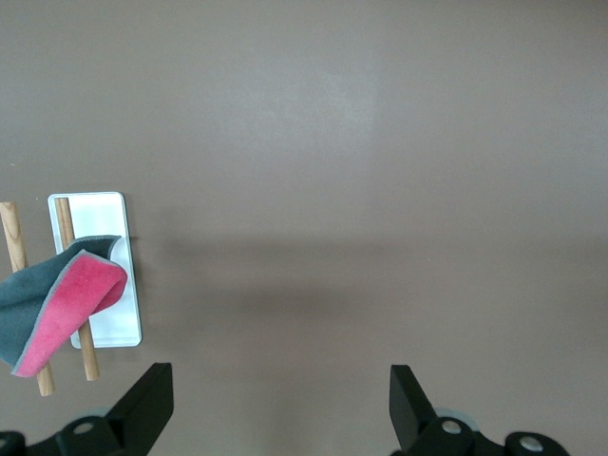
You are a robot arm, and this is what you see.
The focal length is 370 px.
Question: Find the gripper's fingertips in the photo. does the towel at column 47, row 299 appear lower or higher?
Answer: higher

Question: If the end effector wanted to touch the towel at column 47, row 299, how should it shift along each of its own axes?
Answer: 28.3 cm to the left; 3.6 cm down; 24.5 cm forward

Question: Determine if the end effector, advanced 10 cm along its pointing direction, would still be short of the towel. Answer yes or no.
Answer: yes

